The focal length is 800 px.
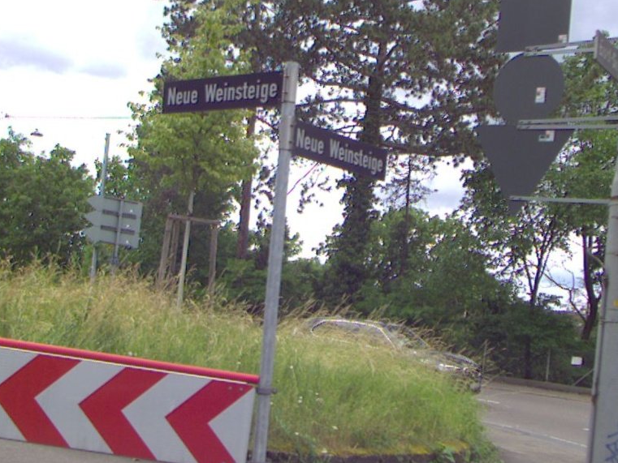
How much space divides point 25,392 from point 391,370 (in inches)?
190

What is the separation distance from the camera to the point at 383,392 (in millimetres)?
8289

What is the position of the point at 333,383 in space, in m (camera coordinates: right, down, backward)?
(0.23, 1.44, -7.84)

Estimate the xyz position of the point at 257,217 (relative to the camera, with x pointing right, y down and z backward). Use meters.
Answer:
(-2.01, -0.49, -30.35)

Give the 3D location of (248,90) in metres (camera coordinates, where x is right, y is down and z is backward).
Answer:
(-0.37, -0.81, -4.85)

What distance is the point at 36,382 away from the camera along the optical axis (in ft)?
14.4

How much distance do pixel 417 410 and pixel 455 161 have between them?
93.5 feet

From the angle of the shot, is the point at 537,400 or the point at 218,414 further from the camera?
the point at 537,400

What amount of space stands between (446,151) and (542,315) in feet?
36.5

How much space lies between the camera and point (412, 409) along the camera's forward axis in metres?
8.28

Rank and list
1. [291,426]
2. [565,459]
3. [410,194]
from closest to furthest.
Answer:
[291,426] < [565,459] < [410,194]

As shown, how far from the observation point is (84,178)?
2102 inches

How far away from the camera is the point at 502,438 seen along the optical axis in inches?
494

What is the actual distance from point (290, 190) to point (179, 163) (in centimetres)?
1980

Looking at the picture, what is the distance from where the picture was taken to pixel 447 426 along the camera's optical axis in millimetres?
8567

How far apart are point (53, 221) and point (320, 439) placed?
40.7 metres

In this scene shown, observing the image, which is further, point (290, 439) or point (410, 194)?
point (410, 194)

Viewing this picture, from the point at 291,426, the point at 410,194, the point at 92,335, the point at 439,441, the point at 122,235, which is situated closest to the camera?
the point at 291,426

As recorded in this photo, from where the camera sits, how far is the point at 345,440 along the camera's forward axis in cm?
739

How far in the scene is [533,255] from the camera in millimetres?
26104

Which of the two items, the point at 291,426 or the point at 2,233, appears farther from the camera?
the point at 2,233

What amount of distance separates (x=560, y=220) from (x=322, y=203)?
8.37m

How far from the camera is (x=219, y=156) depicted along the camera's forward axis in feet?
36.7
